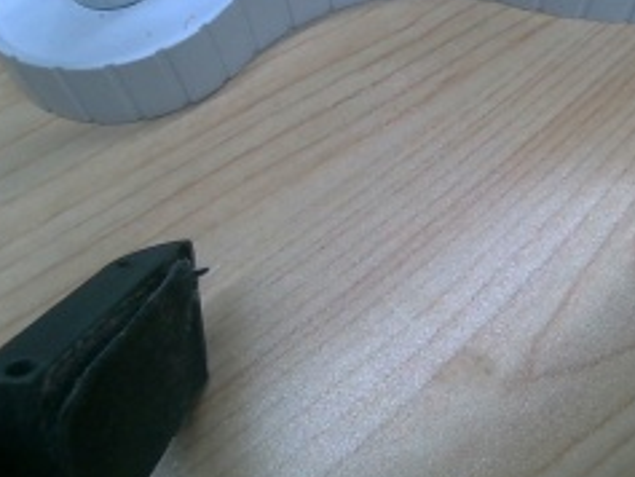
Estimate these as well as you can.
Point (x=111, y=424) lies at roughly 6.6cm from the camera.
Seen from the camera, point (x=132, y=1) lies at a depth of 12.3cm.
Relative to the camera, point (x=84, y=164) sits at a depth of 12.1cm.
